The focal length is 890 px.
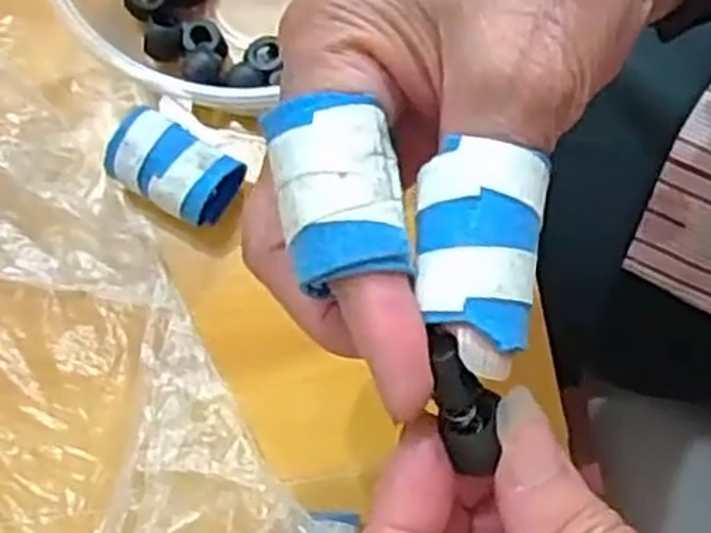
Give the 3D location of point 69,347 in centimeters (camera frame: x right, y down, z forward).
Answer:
(-9.9, 2.8, 30.7)

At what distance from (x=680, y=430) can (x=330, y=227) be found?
0.294m

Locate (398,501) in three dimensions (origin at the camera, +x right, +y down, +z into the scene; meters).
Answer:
(0.008, 0.045, 0.172)

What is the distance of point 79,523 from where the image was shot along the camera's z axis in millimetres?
292

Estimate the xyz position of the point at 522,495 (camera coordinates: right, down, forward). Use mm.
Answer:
(33, 45, 175)

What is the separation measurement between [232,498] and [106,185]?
11.9cm

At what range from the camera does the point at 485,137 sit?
0.178 metres

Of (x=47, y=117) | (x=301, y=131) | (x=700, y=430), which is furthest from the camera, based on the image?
(x=700, y=430)

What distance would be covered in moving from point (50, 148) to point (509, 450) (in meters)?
0.206

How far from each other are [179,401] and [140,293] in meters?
0.040

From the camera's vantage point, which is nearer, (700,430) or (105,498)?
(105,498)

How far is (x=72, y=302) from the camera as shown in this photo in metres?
0.310

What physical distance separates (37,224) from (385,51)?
0.178 metres

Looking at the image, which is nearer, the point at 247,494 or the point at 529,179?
the point at 529,179

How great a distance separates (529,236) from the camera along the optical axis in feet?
0.583

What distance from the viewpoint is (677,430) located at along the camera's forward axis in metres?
0.407

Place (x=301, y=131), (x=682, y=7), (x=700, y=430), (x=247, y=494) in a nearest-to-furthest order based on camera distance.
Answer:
(x=301, y=131) → (x=682, y=7) → (x=247, y=494) → (x=700, y=430)

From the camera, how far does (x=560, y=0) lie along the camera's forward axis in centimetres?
18.1

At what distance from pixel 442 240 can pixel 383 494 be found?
51 millimetres

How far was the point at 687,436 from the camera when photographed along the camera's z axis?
40.5 centimetres

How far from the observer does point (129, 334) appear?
1.002 ft

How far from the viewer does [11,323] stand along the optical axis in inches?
12.20

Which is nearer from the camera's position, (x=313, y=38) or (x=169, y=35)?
(x=313, y=38)
